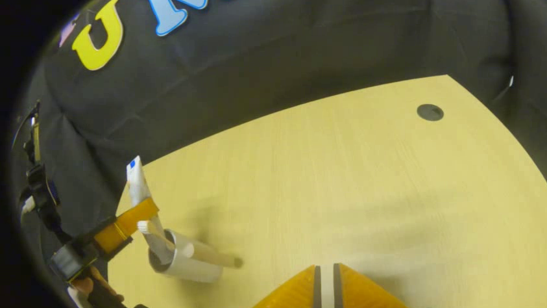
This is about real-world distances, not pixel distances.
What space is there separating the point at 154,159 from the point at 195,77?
1.526 ft

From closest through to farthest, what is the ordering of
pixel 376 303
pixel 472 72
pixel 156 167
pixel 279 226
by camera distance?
pixel 376 303 → pixel 279 226 → pixel 472 72 → pixel 156 167

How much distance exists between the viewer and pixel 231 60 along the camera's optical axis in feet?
1.56

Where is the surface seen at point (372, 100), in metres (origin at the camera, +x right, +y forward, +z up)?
(0.209, 0.425, 0.142)

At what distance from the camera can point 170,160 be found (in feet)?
2.04

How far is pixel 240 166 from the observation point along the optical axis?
444 mm

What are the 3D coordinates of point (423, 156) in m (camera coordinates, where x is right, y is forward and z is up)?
(0.230, 0.274, 0.005)

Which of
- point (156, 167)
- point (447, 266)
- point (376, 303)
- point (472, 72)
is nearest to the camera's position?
point (376, 303)

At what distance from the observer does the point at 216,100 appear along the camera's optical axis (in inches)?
22.42

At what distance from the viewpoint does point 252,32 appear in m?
0.41

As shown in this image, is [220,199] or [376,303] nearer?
[376,303]

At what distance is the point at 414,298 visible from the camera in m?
0.14

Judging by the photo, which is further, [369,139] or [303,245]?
[369,139]

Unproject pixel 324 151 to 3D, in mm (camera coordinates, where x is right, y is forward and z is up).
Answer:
(89, 371, 6)

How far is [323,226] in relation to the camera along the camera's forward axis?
0.27m

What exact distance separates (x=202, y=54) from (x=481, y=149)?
624 millimetres

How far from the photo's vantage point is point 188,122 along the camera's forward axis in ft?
2.09

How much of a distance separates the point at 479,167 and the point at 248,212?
389 millimetres

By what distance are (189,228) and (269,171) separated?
0.685ft

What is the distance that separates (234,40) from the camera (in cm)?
43.1

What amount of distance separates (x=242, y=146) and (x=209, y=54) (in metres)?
0.28

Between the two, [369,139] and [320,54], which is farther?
[320,54]

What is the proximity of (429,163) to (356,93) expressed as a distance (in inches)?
11.00
